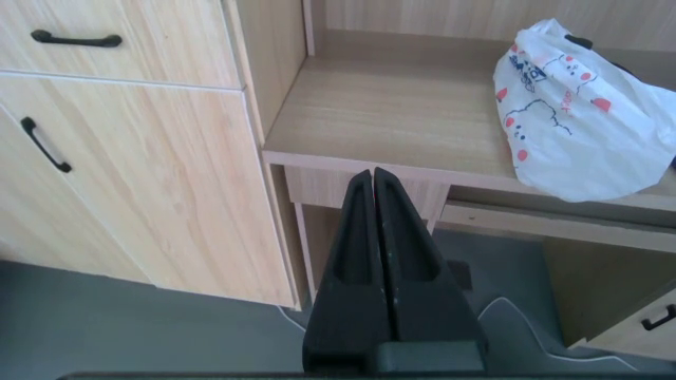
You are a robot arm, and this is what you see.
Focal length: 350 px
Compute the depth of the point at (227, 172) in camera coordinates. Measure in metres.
0.583 metres
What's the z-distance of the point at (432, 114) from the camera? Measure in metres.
0.597 metres
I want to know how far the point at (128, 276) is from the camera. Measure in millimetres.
928 millimetres
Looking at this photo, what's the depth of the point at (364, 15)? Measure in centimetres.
74.2 centimetres
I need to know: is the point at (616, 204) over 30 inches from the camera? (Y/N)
N
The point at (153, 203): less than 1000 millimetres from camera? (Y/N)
Y
